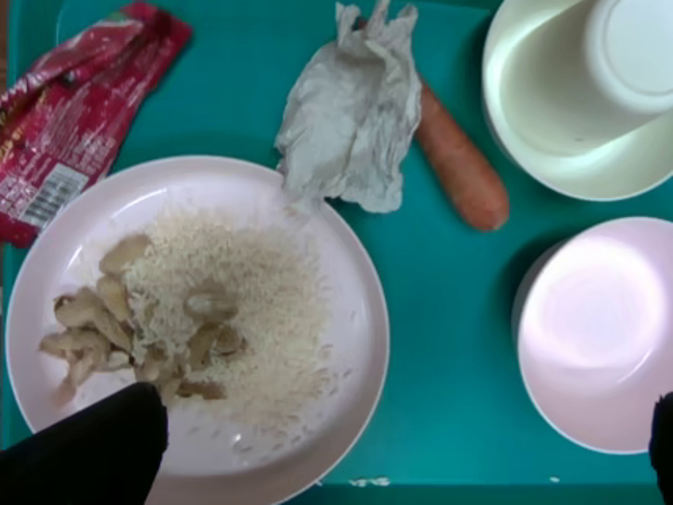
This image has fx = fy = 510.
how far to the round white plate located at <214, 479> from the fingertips 224 millimetres
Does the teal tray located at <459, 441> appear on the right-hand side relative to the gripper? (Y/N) Y
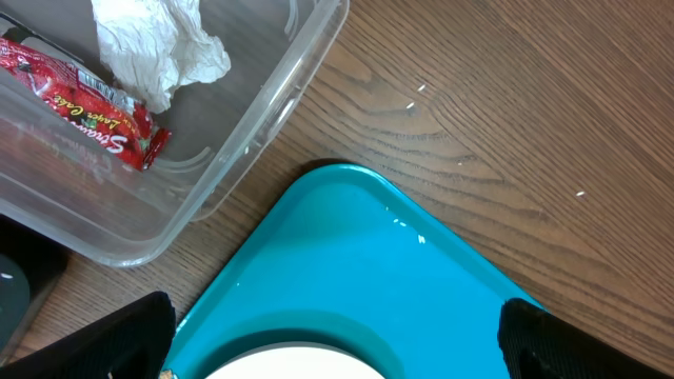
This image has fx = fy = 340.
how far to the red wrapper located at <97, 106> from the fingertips 184 millimetres
